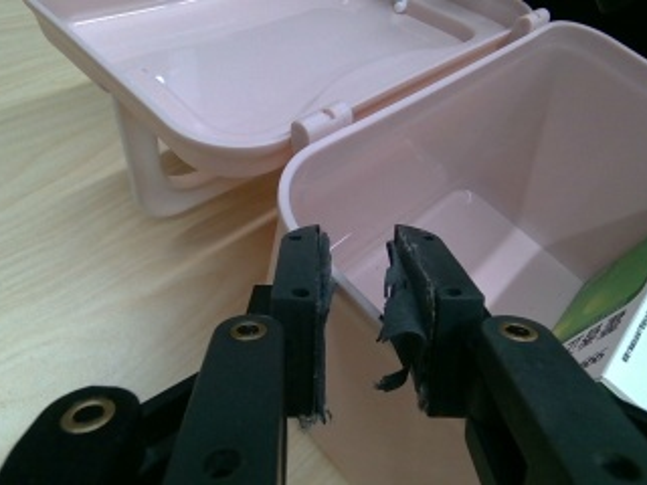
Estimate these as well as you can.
A straight line from the surface at [326, 65] to the surface at [599, 261] would be 0.209m long.
The surface at [486, 384] has a depth from the camera of 0.070m.
Out of the surface at [67, 318] and the surface at [599, 261], the one further from the camera is the surface at [599, 261].
